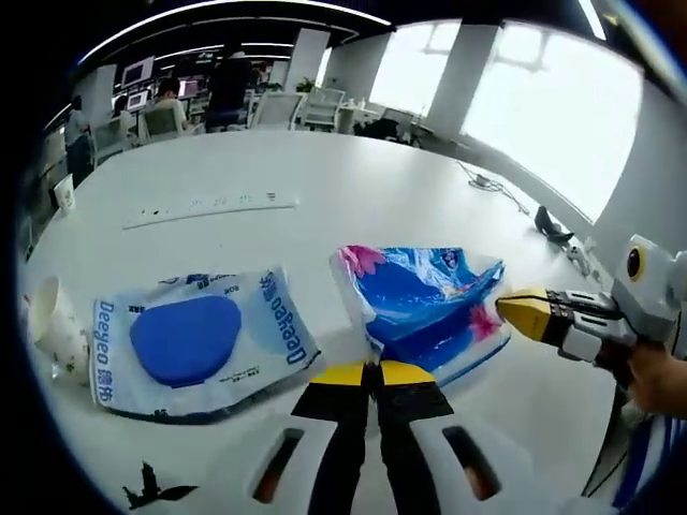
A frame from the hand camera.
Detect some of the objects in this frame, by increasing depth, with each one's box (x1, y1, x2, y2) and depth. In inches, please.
1. white power strip: [122, 192, 298, 230], 10.2 in
2. office chair: [250, 92, 305, 130], 59.6 in
3. office chair: [381, 107, 415, 144], 88.7 in
4. green potted plant: [295, 77, 315, 93], 95.8 in
5. office chair: [301, 88, 346, 131], 96.0 in

